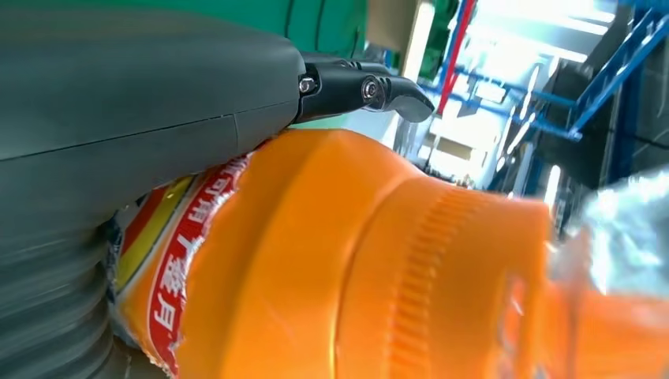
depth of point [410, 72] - 69.3 centimeters.
